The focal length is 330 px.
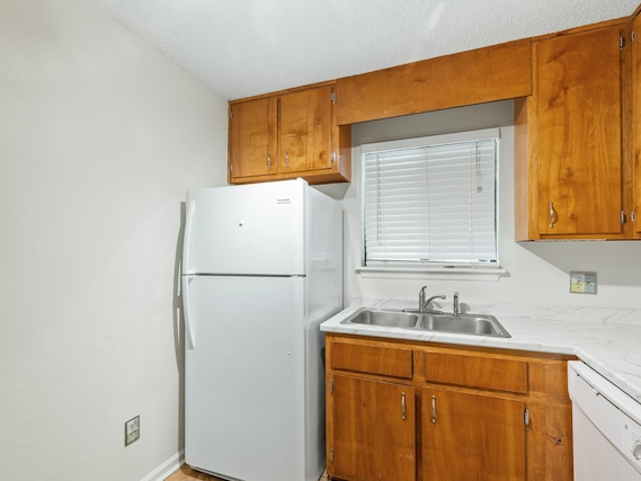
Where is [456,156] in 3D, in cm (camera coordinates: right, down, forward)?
(90, -56, 220)

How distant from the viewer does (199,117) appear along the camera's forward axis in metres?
2.14

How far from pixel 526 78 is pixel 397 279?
137 cm

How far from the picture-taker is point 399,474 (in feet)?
5.41

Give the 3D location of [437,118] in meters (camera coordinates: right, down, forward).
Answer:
(0.79, -0.82, 2.23)

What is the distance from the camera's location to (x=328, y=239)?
207cm

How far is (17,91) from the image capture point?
1204 mm

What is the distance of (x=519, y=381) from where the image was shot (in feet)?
4.86

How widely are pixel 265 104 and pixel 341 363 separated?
5.90 ft

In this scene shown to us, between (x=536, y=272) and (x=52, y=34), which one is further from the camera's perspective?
(x=536, y=272)

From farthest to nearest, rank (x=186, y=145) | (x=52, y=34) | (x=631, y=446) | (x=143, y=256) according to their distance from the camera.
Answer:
(x=186, y=145)
(x=143, y=256)
(x=52, y=34)
(x=631, y=446)

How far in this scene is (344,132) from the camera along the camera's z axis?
7.36 ft

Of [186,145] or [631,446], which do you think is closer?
[631,446]

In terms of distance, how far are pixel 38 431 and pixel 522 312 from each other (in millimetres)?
2473

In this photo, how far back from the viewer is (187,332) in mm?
1862

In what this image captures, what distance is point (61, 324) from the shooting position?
1331 millimetres

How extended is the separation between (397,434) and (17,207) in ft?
6.34

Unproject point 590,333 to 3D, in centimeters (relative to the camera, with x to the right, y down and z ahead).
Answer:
(130, 45, 162)

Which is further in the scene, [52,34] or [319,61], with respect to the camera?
[319,61]

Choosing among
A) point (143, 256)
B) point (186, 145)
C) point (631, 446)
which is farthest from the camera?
point (186, 145)

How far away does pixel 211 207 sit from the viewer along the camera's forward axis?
1.85 metres

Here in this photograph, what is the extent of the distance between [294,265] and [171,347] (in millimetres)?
915

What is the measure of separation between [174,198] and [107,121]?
1.73 feet
